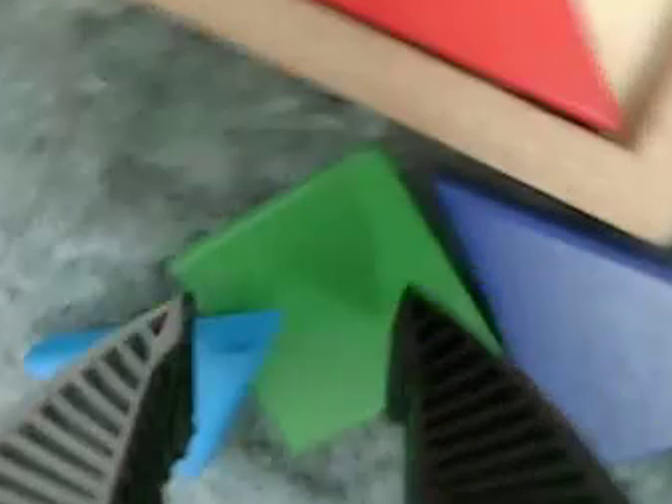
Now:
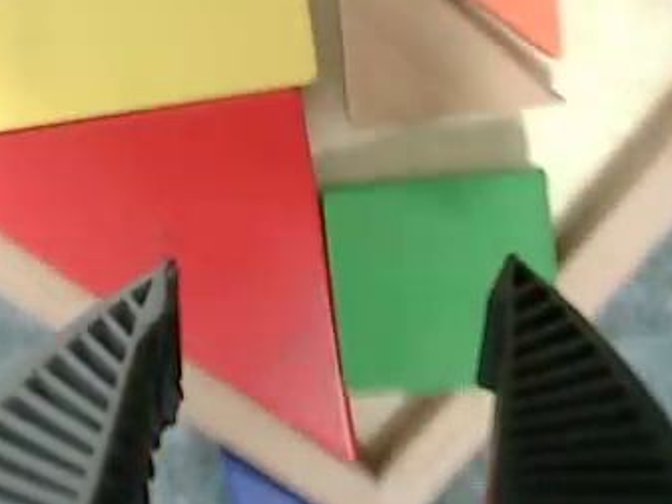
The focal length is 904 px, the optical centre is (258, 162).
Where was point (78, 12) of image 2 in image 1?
out of view
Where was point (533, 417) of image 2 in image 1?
on the gripper
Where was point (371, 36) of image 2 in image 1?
out of view
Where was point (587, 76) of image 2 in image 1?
out of view
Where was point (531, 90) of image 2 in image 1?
out of view
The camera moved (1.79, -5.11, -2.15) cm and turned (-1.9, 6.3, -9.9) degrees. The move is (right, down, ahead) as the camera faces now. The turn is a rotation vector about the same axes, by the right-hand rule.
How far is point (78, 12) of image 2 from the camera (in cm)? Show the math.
Same point in image 1: out of view, so can't triangulate
Depth by eye ≈ 13.2 cm
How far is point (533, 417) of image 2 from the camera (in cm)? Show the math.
Same point in image 1: it moves with the camera, so can't triangulate
Depth by eye ≈ 9.1 cm
